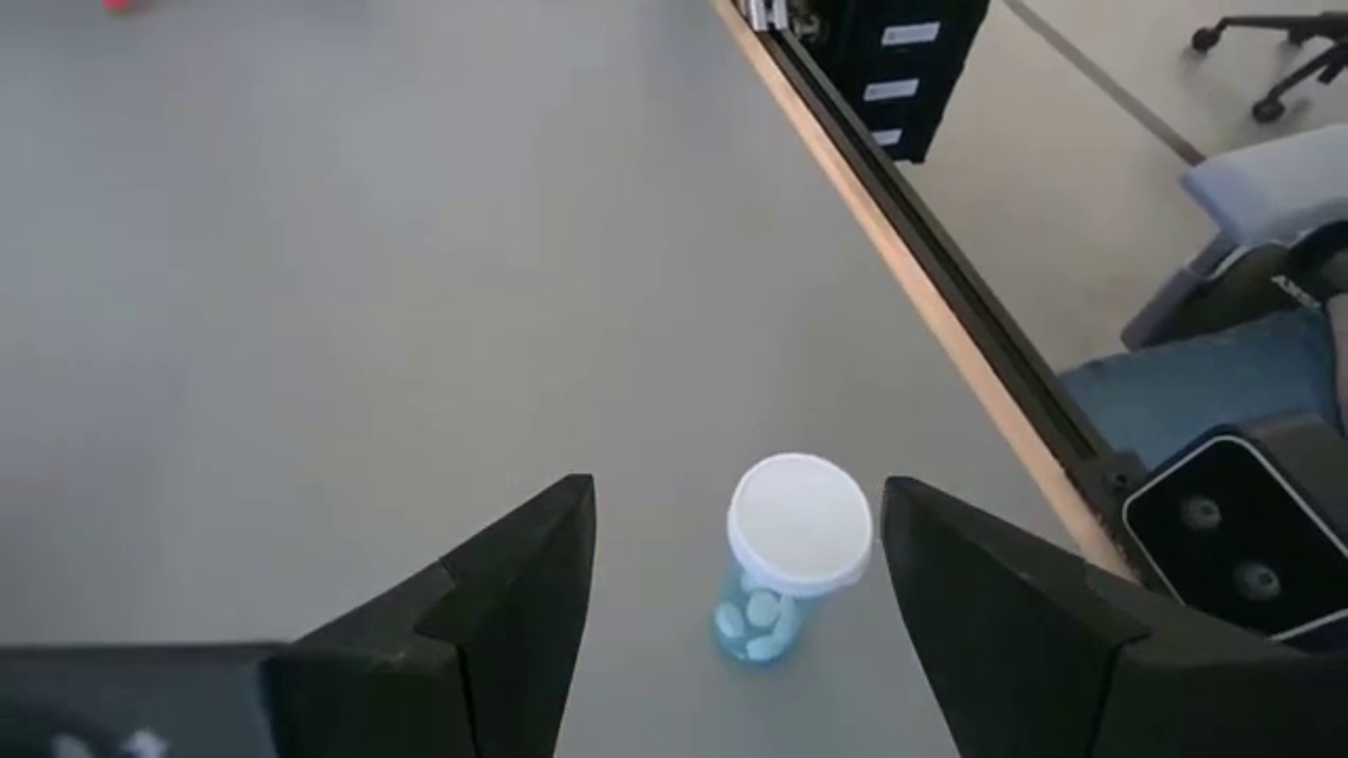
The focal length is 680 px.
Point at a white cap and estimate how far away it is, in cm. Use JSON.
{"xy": [797, 519], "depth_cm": 12.3}
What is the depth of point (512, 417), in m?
0.208
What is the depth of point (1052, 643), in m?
0.065
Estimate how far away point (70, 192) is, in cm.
25.0
